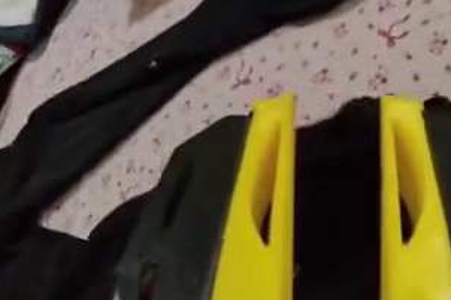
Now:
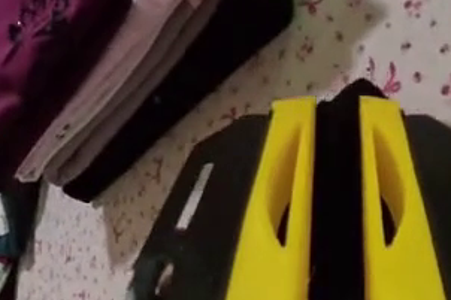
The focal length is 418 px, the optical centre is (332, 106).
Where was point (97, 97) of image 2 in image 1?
out of view
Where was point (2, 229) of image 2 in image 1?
[27, 20]
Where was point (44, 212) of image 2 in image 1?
[67, 17]
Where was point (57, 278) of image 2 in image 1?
[68, 52]
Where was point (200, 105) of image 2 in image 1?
out of view
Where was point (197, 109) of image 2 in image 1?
out of view
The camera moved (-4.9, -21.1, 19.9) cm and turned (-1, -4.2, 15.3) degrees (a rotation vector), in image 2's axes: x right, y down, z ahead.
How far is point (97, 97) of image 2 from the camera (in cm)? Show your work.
Same point in image 1: out of view, so can't triangulate
Depth by eye ≈ 29.8 cm
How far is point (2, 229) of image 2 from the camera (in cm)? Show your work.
Same point in image 1: (27, 20)
Lens distortion: too large to triangulate
Depth by eye ≈ 50.9 cm
